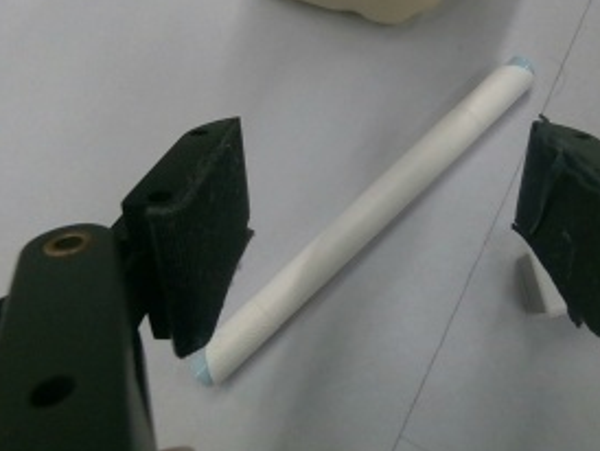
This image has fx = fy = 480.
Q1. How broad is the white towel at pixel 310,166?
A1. I can't answer that: there isn't a white towel in the photo.

